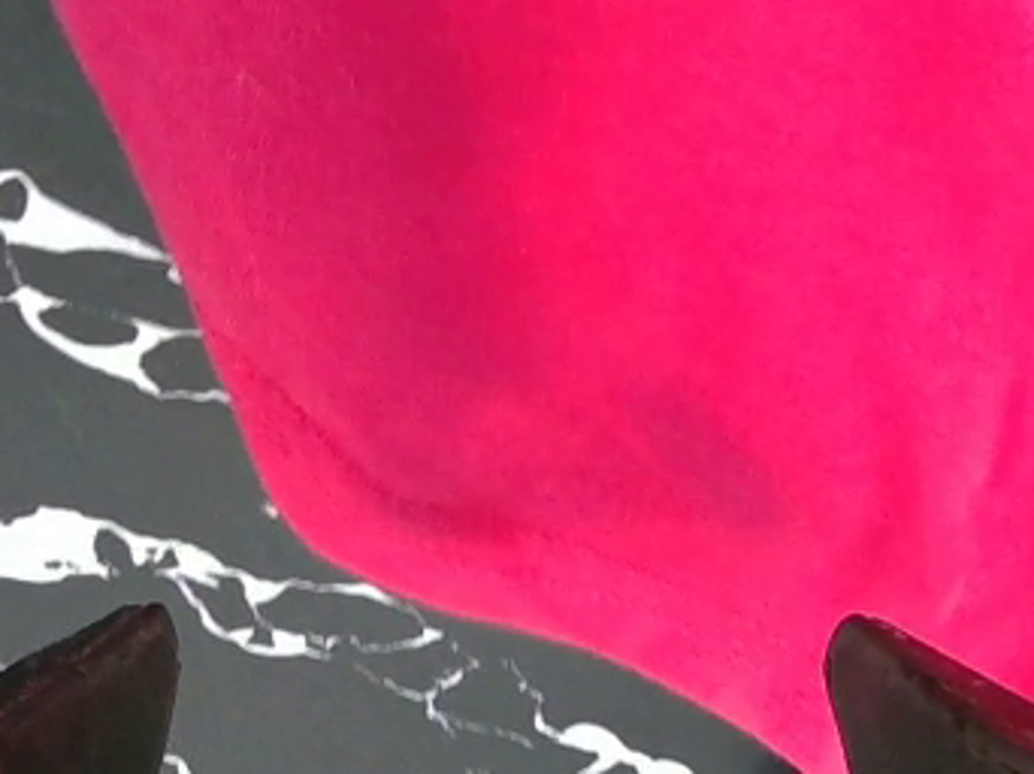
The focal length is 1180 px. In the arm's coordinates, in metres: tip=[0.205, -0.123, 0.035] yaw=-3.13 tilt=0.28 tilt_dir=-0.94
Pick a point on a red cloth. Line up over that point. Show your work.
Red cloth: at (745, 204)
Going straight down, the gripper lands at: (532, 528)
Error right in the image ≈ 0.024 m
Error up in the image ≈ 0.050 m
Image right, in the arm's axes = (cos(yaw), sin(yaw)) = (cos(-3.13), sin(-3.13)) = (-1.000, -0.012)
Image up, in the arm's axes = (-sin(yaw), cos(yaw)) = (0.012, -1.000)
Move = error right * image right + error up * image up = 0.024 * (-1.000, -0.012) + 0.050 * (0.012, -1.000) = (-0.023, -0.050) m
Target = tip + move = (0.205, -0.123) + (-0.023, -0.050) = (0.182, -0.173) m
Length of the move = sqrt((-0.023)^2 + (-0.050)^2) = 0.055 m
Already lined up (within 0.02 m)? 0.055 >= 0.02, so no
